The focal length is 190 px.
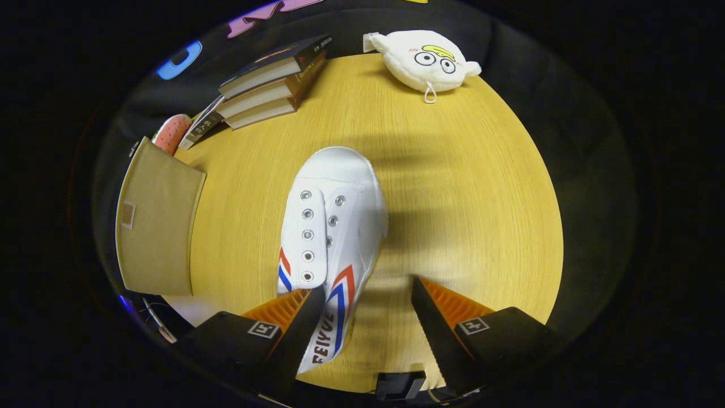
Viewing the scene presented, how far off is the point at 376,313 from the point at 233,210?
248 mm

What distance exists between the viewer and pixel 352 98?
0.249 meters

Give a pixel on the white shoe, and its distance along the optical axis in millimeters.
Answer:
(331, 237), 136 millimeters

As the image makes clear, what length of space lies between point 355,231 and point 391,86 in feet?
0.939

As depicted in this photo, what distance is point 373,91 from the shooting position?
248 mm

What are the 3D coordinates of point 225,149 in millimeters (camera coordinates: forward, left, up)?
(271, 288, 143)

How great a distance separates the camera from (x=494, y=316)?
6.6cm

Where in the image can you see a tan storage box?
[156,224]

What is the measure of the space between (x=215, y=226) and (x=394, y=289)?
28.4cm

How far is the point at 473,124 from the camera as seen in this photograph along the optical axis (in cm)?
20.2

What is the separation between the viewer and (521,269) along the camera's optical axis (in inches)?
5.74

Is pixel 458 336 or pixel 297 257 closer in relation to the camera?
pixel 458 336

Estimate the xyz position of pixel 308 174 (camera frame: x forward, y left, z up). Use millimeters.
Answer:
(152, 52, 37)

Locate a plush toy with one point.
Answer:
(424, 60)

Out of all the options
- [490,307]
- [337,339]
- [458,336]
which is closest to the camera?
[458,336]

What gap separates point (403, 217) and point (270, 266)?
6.61 inches

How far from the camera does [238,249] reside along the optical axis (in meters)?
0.206

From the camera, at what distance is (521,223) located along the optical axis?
0.159 m

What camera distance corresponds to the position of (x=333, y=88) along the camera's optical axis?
0.882 feet

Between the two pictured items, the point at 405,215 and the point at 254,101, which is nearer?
the point at 405,215
